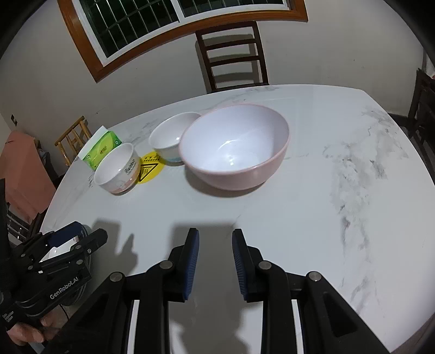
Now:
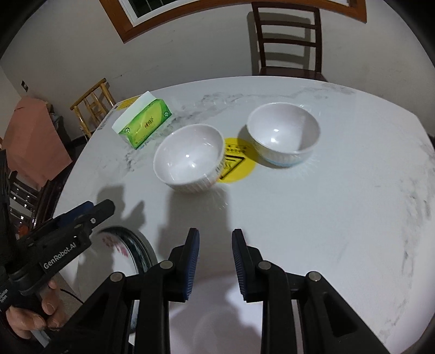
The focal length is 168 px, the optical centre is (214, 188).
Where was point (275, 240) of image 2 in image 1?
[168, 219]
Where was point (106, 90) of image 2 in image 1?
[85, 128]
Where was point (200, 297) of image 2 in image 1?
[117, 270]
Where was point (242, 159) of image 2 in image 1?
[157, 165]
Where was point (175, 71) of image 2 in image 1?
[141, 106]
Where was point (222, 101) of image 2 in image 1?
[156, 125]
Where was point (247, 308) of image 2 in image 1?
hidden
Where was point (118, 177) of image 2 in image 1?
[83, 194]
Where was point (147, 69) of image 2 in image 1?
[118, 105]
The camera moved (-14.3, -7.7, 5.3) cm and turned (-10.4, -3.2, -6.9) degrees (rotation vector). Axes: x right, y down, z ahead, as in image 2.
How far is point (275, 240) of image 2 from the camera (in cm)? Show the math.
Same point in image 1: (168, 219)
Lens distortion: too large to triangulate
Depth ≈ 21.0 cm
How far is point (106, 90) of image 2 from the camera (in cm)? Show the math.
Same point in image 1: (85, 128)
Lens distortion: too large to triangulate
Depth ≈ 95.1 cm
